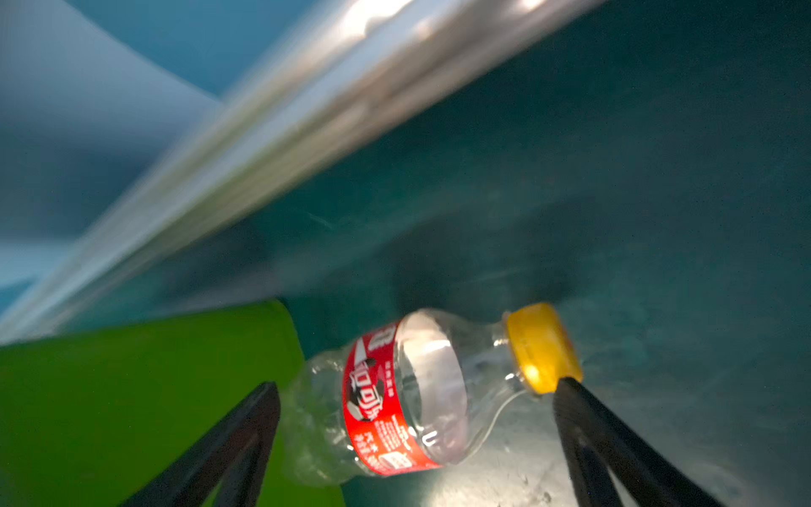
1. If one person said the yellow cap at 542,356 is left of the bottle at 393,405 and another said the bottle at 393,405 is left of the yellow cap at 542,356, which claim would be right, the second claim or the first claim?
the second claim
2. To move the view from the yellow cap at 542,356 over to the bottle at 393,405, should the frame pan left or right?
left
